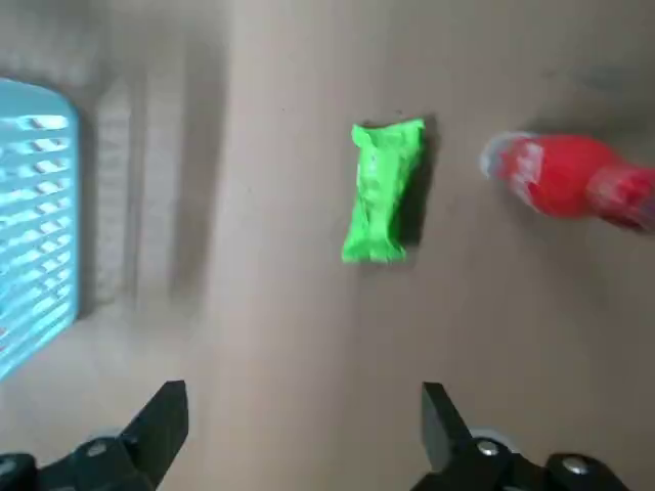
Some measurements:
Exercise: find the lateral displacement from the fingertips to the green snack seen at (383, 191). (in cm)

5.2 centimeters right

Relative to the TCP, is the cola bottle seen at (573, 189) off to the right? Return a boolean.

true

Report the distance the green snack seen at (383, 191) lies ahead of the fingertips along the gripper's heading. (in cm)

17.9 centimeters

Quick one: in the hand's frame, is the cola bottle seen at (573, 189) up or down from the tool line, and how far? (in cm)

7.9 centimeters up

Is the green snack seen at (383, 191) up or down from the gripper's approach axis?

up

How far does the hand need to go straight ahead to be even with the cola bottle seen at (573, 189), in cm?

7.5 centimeters

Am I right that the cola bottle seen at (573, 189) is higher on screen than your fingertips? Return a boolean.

true

